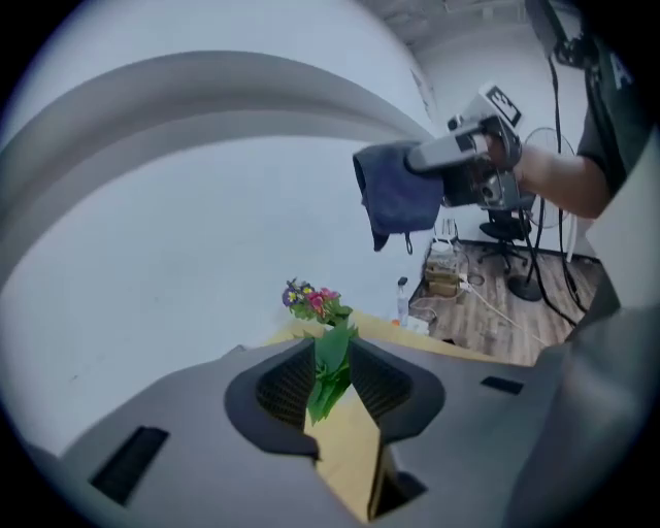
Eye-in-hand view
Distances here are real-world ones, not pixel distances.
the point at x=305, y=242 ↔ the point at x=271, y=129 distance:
39.1 cm
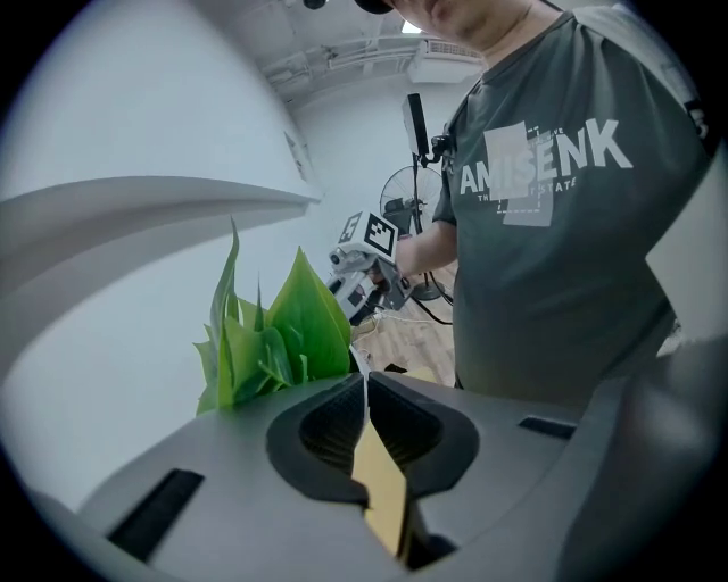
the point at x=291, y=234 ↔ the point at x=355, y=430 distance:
143.7 cm
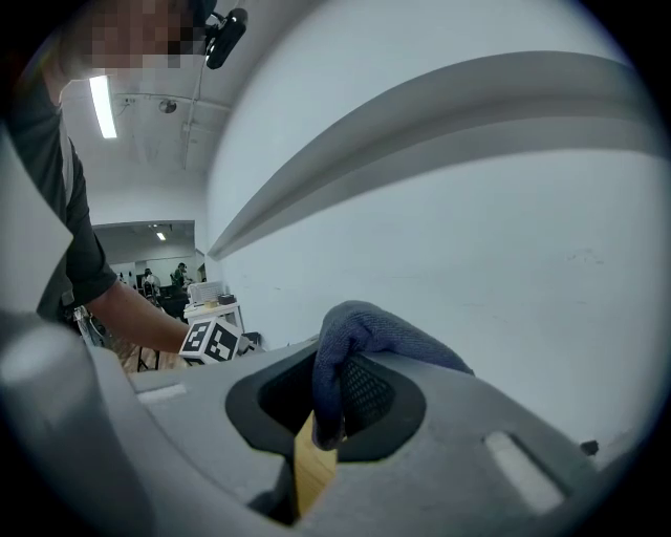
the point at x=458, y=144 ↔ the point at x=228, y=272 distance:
229.8 cm
